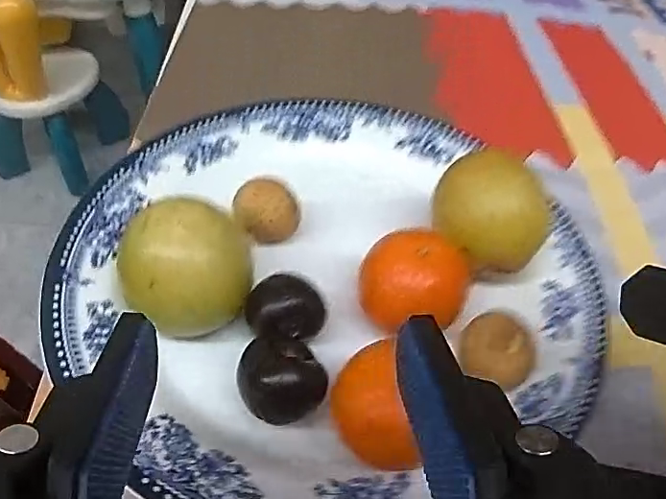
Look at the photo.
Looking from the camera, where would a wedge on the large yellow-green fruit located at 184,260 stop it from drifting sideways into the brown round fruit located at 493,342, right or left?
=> right
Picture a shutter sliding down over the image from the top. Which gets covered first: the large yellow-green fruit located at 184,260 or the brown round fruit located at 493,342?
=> the large yellow-green fruit
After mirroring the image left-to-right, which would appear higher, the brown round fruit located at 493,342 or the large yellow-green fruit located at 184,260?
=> the large yellow-green fruit
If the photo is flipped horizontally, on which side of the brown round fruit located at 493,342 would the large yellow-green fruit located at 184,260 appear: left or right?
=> right
